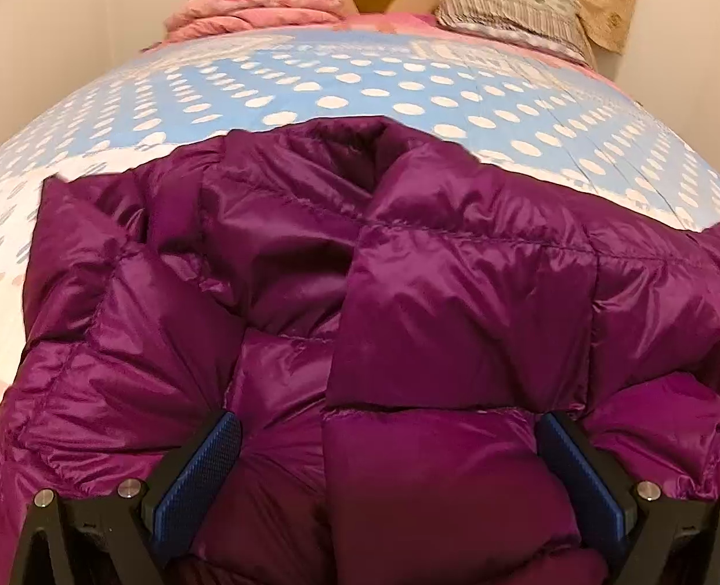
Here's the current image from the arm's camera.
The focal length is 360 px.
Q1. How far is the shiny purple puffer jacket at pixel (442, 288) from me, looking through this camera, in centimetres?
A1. 8.8

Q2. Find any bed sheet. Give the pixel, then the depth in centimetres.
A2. (325, 83), 36.6 centimetres

